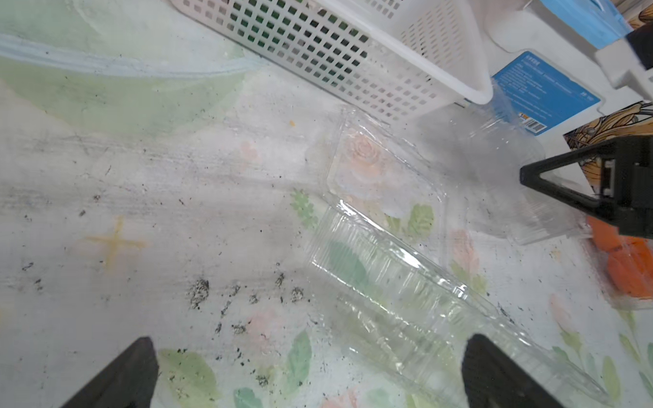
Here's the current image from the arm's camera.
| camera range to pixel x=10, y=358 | 0.159 m |
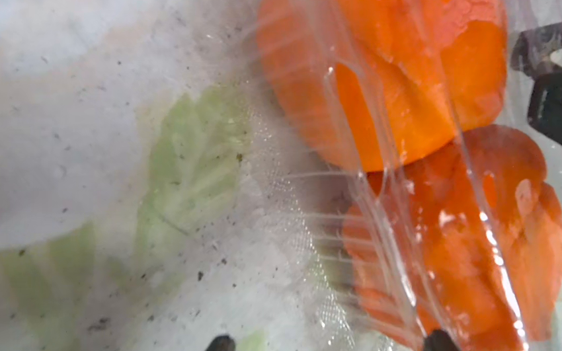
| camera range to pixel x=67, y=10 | 0.110 m |
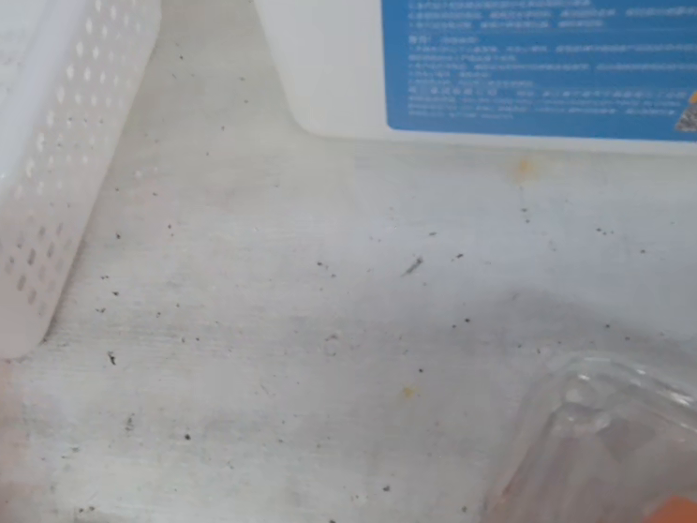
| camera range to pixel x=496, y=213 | 0.281 m |
